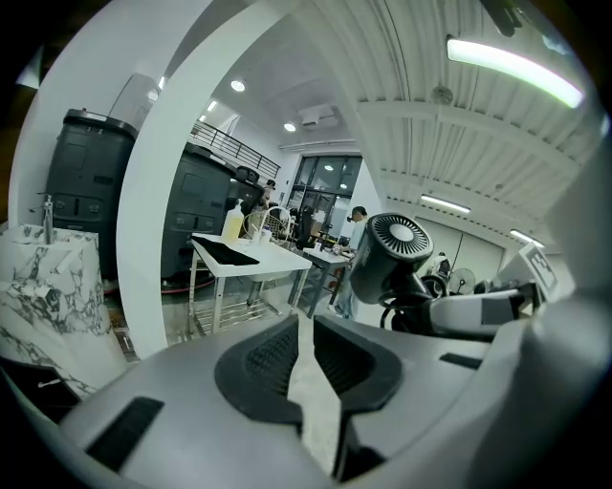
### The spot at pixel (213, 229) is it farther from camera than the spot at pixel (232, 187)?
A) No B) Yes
A) No

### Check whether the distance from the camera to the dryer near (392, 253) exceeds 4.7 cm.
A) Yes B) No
A) Yes

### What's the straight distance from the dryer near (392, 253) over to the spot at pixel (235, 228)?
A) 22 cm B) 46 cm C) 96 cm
C) 96 cm

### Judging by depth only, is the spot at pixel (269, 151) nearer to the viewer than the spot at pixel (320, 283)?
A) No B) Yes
A) No

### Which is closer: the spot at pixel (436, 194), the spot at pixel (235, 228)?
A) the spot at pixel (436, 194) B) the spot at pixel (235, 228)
B) the spot at pixel (235, 228)

